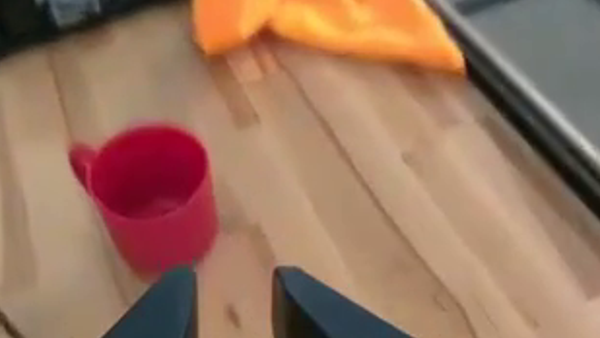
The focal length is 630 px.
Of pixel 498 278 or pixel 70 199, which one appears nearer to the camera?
pixel 498 278

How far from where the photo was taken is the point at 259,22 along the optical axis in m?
0.613

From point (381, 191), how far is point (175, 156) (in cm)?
17.0

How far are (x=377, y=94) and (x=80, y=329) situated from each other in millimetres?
330

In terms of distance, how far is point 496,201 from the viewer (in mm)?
521

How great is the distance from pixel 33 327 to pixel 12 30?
33.4 cm

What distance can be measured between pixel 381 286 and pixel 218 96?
238 millimetres

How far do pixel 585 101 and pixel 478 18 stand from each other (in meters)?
0.407

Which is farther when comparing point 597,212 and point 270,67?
point 270,67

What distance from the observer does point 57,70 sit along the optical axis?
0.620 meters

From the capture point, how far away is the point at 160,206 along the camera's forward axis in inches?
20.08

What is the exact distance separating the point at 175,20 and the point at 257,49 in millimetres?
102

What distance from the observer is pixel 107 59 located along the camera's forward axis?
63.0 centimetres

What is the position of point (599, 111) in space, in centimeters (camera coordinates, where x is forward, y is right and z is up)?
(175.4, 74.3, 14.3)

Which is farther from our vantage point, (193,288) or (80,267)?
(80,267)

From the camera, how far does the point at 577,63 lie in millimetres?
1869

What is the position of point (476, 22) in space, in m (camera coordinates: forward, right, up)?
(1.989, 0.507, 0.430)

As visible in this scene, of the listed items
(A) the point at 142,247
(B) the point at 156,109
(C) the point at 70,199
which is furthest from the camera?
(B) the point at 156,109

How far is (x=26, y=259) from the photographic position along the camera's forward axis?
0.484m

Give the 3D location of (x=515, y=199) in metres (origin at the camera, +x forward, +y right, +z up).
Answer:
(0.523, 0.163, -0.024)

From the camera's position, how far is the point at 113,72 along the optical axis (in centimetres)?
61.7

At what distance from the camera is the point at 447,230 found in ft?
1.656

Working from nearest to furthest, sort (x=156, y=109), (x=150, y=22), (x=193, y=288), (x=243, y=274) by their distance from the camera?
(x=193, y=288)
(x=243, y=274)
(x=156, y=109)
(x=150, y=22)
